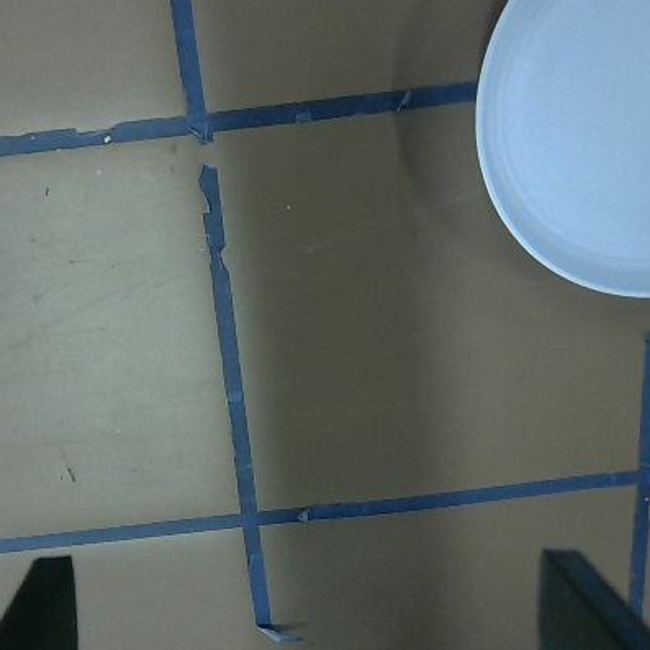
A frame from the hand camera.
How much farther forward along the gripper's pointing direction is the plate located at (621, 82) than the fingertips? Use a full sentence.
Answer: Depth-wise, along the approach, the plate located at (621, 82) lies in front of the fingers by 9.5 inches.
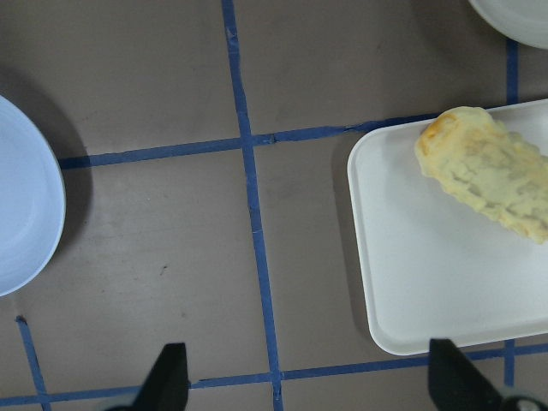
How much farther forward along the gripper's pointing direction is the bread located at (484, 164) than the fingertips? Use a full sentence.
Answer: Depth-wise, along the approach, the bread located at (484, 164) lies in front of the fingers by 6.3 inches.
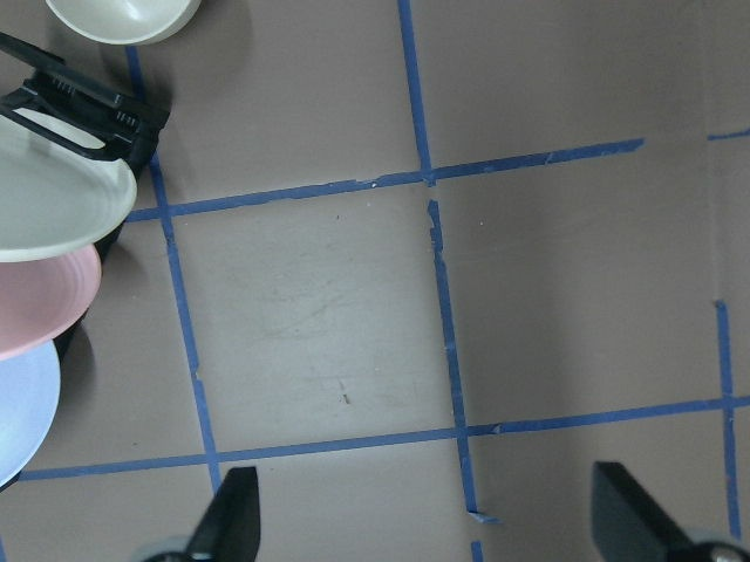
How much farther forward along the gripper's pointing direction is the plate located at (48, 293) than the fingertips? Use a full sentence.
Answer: Depth-wise, along the approach, the plate located at (48, 293) lies in front of the fingers by 10.0 inches.
